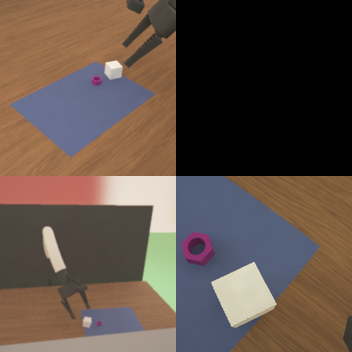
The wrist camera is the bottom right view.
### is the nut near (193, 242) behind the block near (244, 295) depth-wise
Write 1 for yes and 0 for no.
1

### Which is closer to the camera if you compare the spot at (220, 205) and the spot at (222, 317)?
The spot at (222, 317).

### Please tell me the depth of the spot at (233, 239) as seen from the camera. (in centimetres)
20.6 cm.

